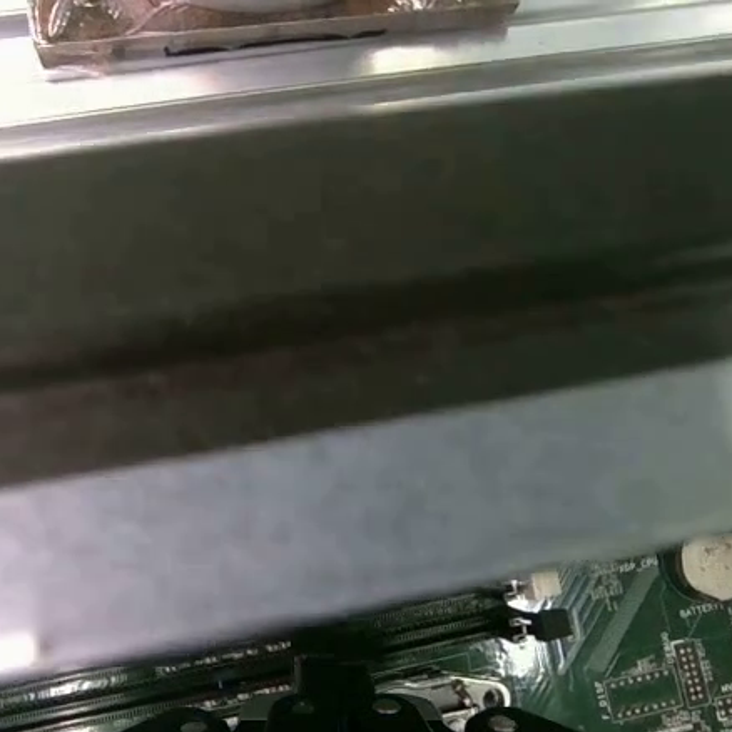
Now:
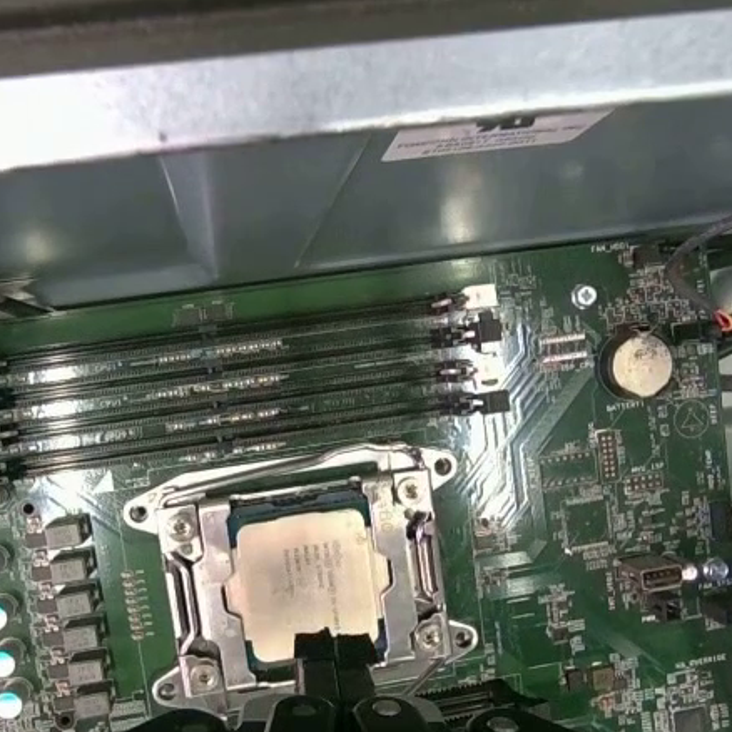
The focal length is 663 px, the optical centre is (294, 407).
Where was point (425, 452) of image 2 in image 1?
[470, 684]
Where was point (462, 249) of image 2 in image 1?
hidden
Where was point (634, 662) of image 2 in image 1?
out of view
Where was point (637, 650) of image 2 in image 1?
out of view
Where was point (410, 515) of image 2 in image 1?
out of view
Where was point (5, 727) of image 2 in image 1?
out of view
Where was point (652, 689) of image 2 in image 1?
out of view
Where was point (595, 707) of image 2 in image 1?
out of view
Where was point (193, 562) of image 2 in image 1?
out of view
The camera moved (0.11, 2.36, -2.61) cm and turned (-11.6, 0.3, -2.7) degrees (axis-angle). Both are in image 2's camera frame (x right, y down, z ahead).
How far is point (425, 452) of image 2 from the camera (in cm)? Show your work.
Match in image 1: (470, 684)
Lens distortion: small
Corrected for the turn = (470, 684) rotated by (11.6, -0.3, 2.7) degrees = (446, 544)
Shift in y = 544 - 452 = 92 px
Pixels from centre = 544 - 407 = 137 px
Depth = (focal length * move down - pixels from centre * move ahead) / shift = (663 * 2.36 - 137 * (-2.61)) / 92 = (1564.68 - (-357.57)) / 92 = 1922.25 / 92 = 20.9 cm
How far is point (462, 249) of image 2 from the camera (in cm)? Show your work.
Match in image 1: hidden, so can't triangulate
Estimated depth ~ 20.0 cm
